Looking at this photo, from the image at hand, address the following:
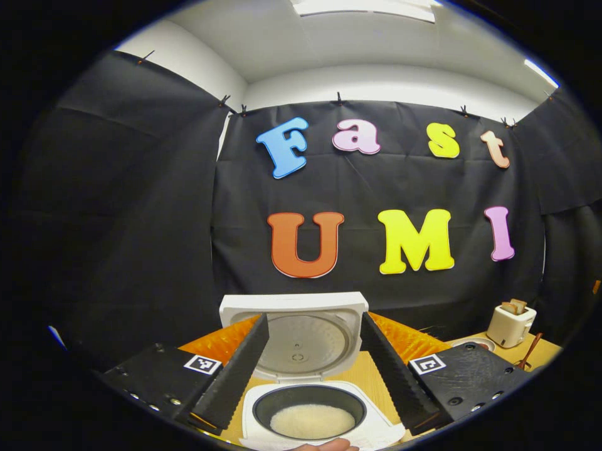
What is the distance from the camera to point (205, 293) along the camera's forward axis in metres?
0.710

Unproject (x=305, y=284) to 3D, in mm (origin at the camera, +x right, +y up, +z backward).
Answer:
(15, -252, -728)

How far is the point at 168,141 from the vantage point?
585 mm

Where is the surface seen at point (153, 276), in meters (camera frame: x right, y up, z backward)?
(-0.510, -0.191, -0.525)

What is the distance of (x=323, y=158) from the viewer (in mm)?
816

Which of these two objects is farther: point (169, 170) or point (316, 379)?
point (169, 170)

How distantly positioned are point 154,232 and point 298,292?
588 mm

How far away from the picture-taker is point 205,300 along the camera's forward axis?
70.1cm

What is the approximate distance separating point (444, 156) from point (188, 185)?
43.63 inches

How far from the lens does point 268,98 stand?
1.359m

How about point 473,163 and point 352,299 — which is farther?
point 473,163

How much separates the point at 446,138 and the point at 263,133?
90.5cm

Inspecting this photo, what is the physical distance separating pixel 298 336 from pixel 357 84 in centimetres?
173.5

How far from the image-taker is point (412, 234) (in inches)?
27.39

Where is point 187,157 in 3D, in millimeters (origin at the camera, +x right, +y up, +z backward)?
(-473, 315, -685)

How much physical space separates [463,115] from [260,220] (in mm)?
1263

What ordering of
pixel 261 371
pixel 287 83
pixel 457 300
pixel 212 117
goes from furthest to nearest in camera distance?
pixel 287 83 → pixel 212 117 → pixel 457 300 → pixel 261 371

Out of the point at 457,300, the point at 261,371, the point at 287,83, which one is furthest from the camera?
the point at 287,83

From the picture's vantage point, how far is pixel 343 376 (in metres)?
0.438

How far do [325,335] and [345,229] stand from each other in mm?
533

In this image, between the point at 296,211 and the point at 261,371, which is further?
the point at 296,211

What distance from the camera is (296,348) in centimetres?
27.3

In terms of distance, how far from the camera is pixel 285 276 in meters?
0.745
